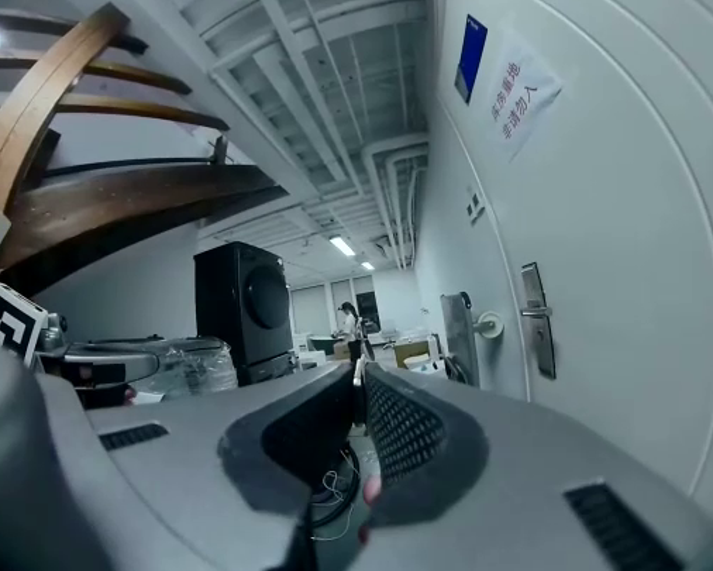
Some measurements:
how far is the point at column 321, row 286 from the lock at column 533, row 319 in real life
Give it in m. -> 4.57
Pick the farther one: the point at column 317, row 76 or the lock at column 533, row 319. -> point at column 317, row 76
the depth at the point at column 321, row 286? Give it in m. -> 4.90
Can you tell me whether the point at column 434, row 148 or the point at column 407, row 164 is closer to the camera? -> point at column 434, row 148
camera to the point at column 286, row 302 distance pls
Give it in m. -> 1.74
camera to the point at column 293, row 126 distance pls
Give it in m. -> 1.37
